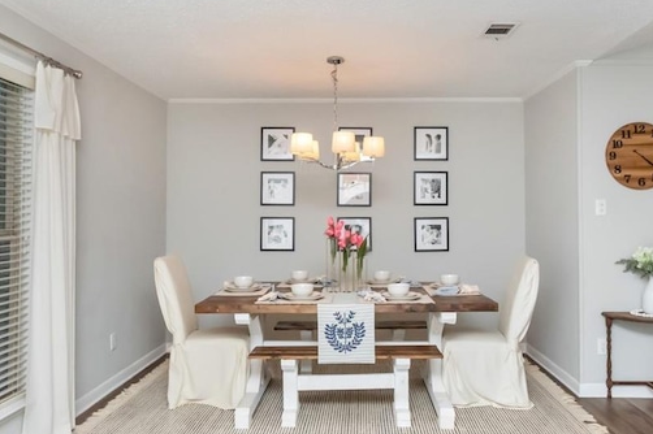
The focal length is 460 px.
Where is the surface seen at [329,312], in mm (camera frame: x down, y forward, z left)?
(570, 2727, -23)

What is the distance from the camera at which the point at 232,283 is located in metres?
3.38

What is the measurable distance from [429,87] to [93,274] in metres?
3.07

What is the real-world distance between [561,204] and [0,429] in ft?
12.7

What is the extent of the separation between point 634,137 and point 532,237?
1.27 m

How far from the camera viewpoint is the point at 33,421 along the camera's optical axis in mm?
2547

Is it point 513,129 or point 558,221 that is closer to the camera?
point 558,221

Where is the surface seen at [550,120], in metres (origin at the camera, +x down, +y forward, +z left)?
(-0.81, 3.77, -1.88)

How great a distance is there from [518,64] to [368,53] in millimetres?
1169

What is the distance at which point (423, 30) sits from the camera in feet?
9.27

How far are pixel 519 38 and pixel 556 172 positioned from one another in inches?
48.8

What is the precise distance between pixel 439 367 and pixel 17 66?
3022 millimetres

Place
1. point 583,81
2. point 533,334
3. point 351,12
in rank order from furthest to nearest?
point 533,334, point 583,81, point 351,12

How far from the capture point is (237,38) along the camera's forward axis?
3009 millimetres

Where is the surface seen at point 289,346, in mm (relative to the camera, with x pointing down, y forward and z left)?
(847, 3001, 238)

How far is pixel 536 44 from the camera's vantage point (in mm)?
3027

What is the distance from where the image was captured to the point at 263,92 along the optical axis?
4299mm

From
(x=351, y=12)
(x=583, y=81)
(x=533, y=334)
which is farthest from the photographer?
(x=533, y=334)

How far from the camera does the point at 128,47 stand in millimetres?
3206

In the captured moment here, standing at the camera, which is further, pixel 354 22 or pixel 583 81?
pixel 583 81

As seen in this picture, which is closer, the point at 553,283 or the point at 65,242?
the point at 65,242

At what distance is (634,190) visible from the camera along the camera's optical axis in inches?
126

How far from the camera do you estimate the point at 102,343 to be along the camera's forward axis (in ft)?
11.1
